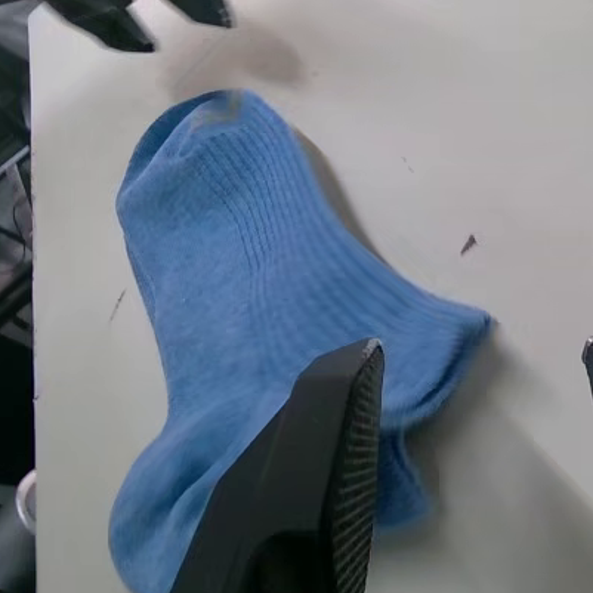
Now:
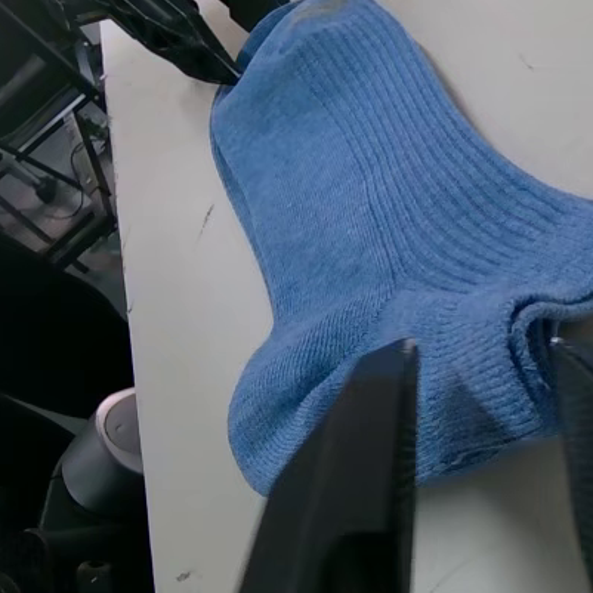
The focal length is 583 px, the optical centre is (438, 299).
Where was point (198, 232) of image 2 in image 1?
[109, 319]
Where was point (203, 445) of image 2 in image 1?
[99, 536]
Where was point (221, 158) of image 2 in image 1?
[131, 247]
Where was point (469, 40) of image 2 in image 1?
[360, 139]
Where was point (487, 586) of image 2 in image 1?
out of view
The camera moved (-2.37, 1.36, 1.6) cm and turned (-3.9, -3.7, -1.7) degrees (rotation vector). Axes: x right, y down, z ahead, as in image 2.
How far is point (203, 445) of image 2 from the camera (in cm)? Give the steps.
Match in image 1: (99, 536)
Lens distortion: small
Without the rotation = (99, 536) rotated by (3.9, 3.7, 1.7) degrees = (149, 475)
Parallax in x = 149 - 203 = -54 px
Pixels from centre = 149 - 438 = -289 px
Depth = (focal length · move right - pixels from centre · move ahead) / parallax = (583 · (-2.37) - (-289) · 1.6) / (-54) = (-1381.71 - (-462.4)) / (-54) = -919.31 / (-54) = 17.0 cm
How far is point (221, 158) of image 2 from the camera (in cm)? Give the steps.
Match in image 1: (131, 247)
Lens distortion: small
Without the rotation = (131, 247) rotated by (3.9, 3.7, 1.7) degrees = (177, 201)
Parallax in x = 177 - 221 = -44 px
Pixels from centre = 177 - 438 = -261 px
Depth = (focal length · move right - pixels from centre · move ahead) / parallax = (583 · (-2.37) - (-261) · 1.6) / (-44) = (-1381.71 - (-417.6)) / (-44) = -964.11 / (-44) = 21.9 cm
